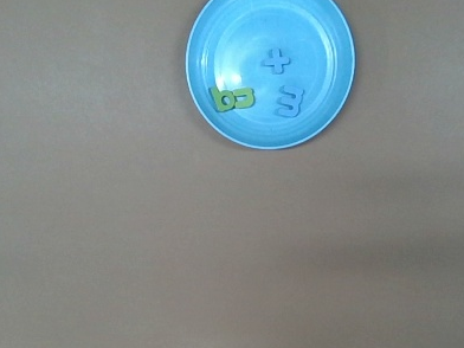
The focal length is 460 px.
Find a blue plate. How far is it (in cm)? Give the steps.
Position in the image: (271, 46)
Edge pixels: (186, 60), (354, 60)
Span in pixels = 354 - 186 = 168 px
Real span ≈ 19.9 cm
Depth = focal length · real span / span in pixels = 460 · 19.9 / 168 = 54.5 cm
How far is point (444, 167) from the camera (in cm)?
58.0
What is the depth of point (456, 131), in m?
0.571
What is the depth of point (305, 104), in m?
0.565
